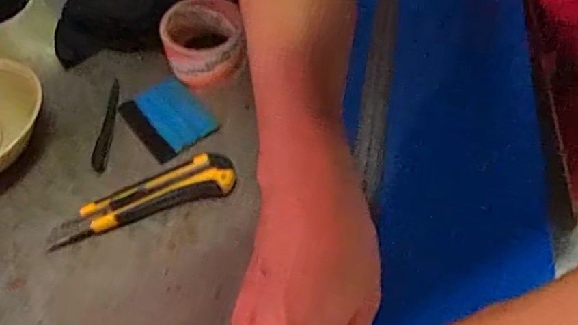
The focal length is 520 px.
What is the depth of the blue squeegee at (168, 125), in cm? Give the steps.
Endpoints: (137, 137), (198, 99)
Actual size ≈ 7.4 cm
Apparent size = √((198 - 137)² + (137 - 99)²) = 72 px
Depth = focal length × actual size / apparent size = 520 × 7.4 / 72 = 53.4 cm
